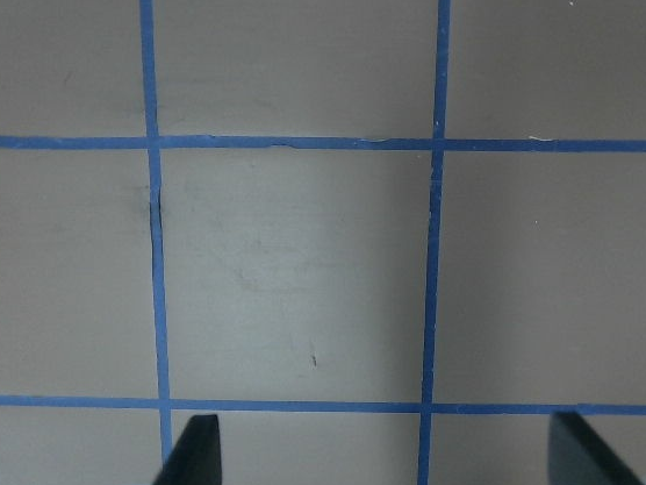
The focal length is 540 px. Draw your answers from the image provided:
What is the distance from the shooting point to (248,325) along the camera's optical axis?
48.6cm

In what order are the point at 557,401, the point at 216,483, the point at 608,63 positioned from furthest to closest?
the point at 557,401 > the point at 608,63 > the point at 216,483

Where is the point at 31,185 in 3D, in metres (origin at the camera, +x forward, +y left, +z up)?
(0.469, 0.250, 0.049)

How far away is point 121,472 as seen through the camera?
1.705 ft

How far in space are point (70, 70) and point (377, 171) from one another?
0.268 m

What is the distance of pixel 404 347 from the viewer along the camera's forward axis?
0.483 metres

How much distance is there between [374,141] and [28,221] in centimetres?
30.8

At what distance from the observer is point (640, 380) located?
1.575ft

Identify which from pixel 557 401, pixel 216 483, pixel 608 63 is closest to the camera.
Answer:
pixel 216 483

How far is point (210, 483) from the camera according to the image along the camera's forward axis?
138 millimetres

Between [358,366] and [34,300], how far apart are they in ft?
0.972

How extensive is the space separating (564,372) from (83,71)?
19.38 inches

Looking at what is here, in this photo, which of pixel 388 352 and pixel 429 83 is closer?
pixel 429 83

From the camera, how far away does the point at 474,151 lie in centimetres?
44.7

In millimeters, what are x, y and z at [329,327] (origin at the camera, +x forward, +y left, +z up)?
(483, -6, -76)

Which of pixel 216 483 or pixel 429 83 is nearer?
pixel 216 483

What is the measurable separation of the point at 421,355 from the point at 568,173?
203 mm

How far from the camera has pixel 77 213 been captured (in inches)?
18.59

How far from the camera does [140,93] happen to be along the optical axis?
450mm

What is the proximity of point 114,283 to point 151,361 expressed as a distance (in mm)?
78

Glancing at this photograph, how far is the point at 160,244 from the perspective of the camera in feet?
1.556

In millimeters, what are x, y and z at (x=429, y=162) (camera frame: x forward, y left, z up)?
(450, -90, 68)
